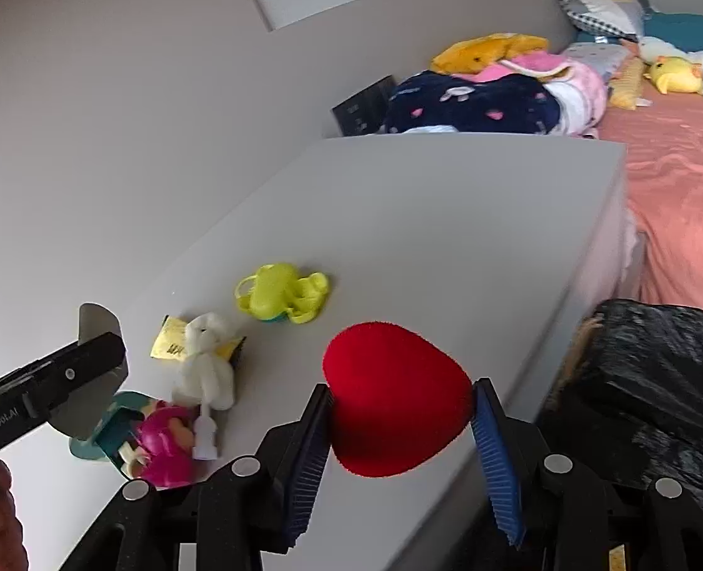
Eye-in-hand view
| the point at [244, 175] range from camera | 57.4 cm |
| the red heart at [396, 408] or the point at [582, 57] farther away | the point at [582, 57] |
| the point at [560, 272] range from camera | 22.4 cm |
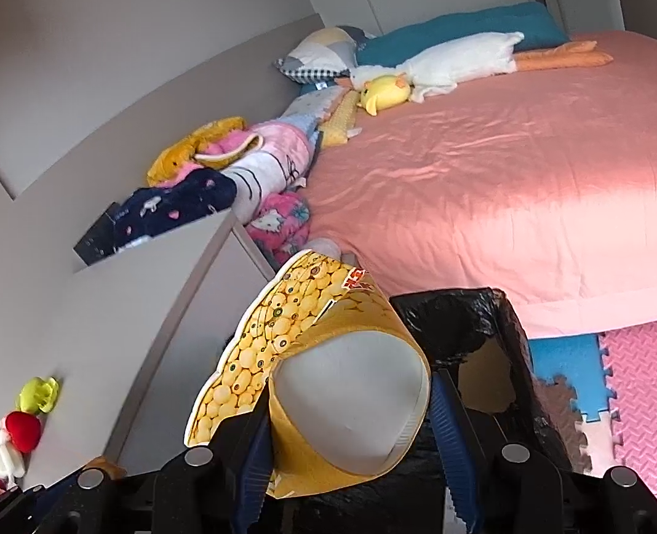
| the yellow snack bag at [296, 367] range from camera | 9.7 cm |
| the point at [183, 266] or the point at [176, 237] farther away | the point at [176, 237] |
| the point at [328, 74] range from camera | 168.1 cm |
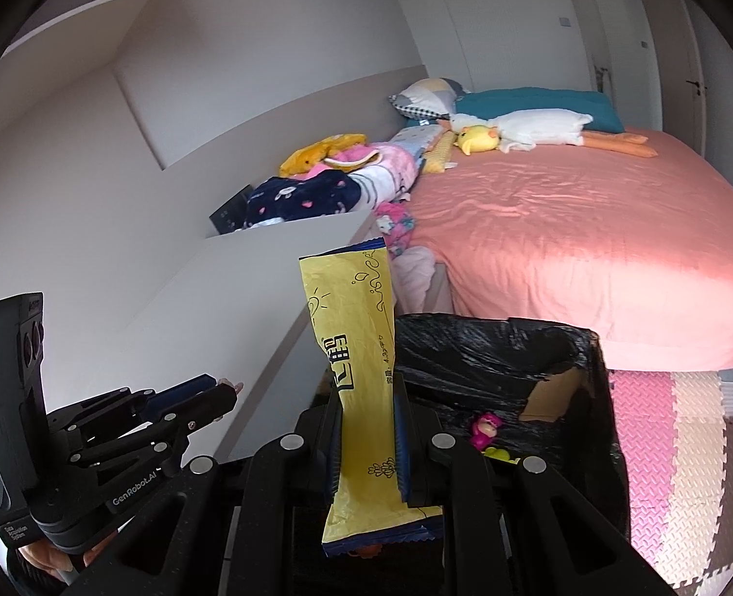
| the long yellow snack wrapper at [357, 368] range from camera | 10.7 cm |
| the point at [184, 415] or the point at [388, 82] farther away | the point at [388, 82] |
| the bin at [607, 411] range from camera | 18.8 cm |
